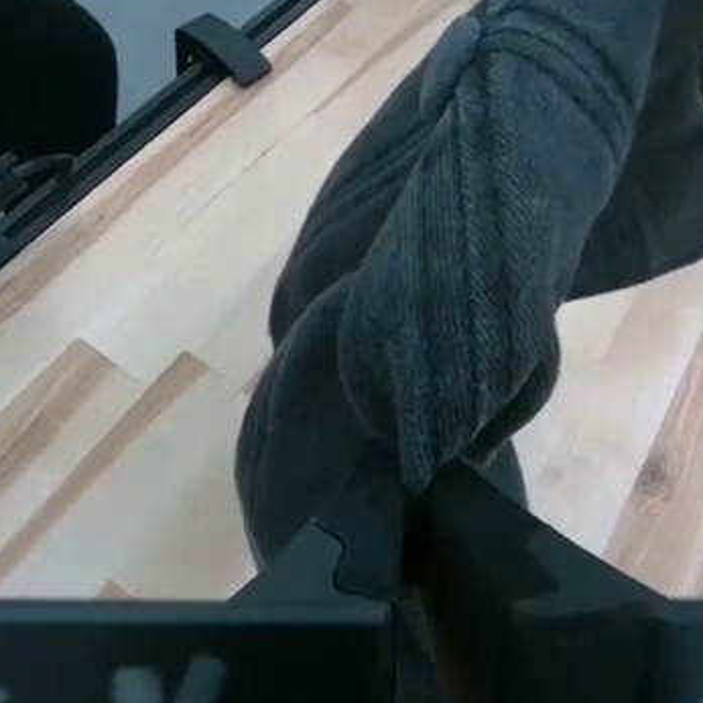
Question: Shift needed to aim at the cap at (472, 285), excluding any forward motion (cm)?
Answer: right: 0.9 cm, up: 3.0 cm

